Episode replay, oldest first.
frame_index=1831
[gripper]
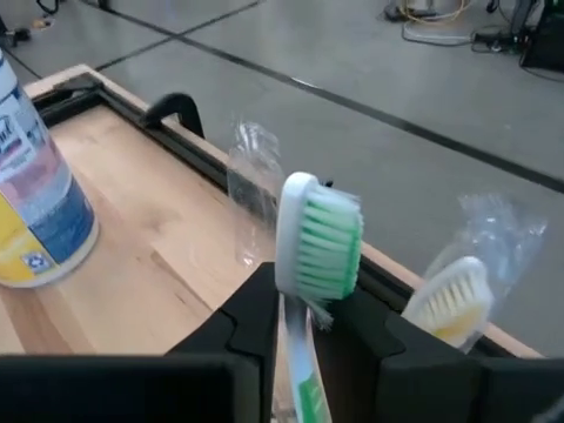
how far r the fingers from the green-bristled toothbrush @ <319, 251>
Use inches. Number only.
1.1
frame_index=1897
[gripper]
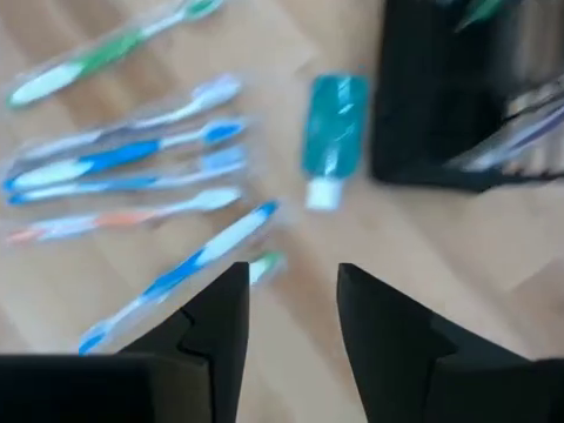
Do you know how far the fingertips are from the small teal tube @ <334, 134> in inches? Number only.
6.7
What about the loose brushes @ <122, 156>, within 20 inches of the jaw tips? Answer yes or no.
Yes
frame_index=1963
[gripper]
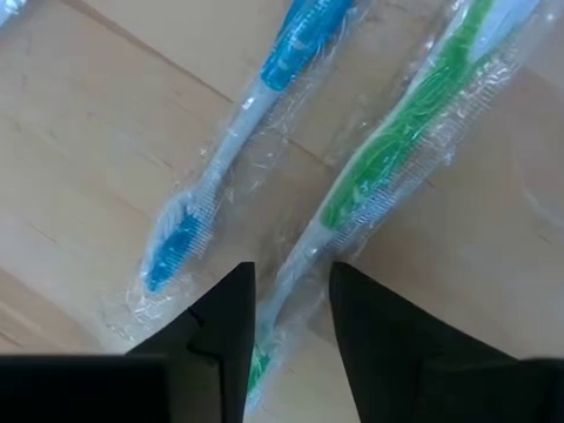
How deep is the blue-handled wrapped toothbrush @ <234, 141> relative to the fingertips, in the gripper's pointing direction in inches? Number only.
0.2
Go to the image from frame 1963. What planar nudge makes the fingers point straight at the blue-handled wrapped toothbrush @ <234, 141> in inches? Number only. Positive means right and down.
-0.7, -1.5
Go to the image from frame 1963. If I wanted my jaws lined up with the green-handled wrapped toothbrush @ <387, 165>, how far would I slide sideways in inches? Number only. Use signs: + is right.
0.8
